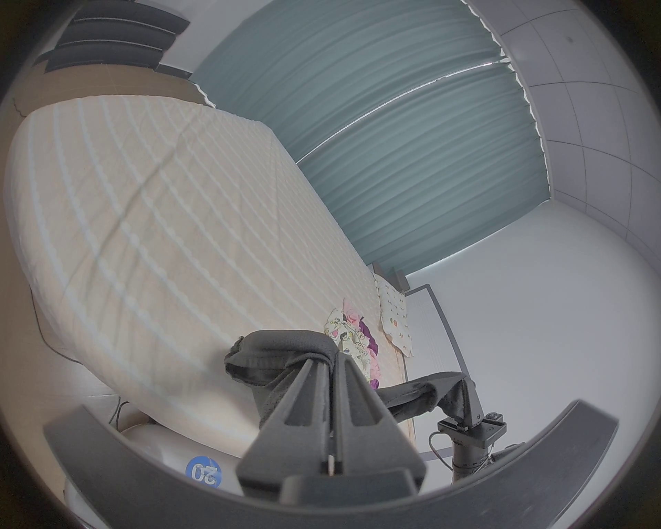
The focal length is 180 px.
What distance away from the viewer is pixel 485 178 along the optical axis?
133.2 cm

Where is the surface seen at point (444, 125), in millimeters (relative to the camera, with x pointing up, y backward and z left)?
(1237, -1169, -1028)

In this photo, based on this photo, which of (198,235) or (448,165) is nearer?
(198,235)

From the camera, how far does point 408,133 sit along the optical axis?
4.175ft

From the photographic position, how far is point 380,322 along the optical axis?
3.964 ft

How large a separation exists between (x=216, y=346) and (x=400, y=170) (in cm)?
177.7

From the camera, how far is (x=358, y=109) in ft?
4.01

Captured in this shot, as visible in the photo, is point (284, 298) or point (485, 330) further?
point (485, 330)

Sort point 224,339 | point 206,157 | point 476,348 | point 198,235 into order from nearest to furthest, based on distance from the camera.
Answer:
point 224,339
point 198,235
point 206,157
point 476,348

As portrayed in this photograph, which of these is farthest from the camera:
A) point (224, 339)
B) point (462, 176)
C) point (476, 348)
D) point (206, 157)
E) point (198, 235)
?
point (462, 176)

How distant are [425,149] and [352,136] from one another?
2.197 feet

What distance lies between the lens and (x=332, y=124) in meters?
1.31

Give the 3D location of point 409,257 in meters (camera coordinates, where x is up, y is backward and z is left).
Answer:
(0.080, -1.958, -0.917)

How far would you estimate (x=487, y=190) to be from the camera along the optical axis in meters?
1.39

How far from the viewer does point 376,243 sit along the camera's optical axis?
6.244 ft

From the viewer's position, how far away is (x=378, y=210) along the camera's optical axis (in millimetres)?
1699

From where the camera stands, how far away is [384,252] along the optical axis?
1.96 m

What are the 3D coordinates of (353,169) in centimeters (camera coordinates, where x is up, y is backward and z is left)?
(86.9, -151.2, -21.5)

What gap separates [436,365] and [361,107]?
2.13 m

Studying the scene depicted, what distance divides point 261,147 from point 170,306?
3.118 ft

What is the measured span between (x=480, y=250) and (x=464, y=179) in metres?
0.77

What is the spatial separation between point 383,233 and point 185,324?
182.3 centimetres

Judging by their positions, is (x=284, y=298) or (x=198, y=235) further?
(x=284, y=298)
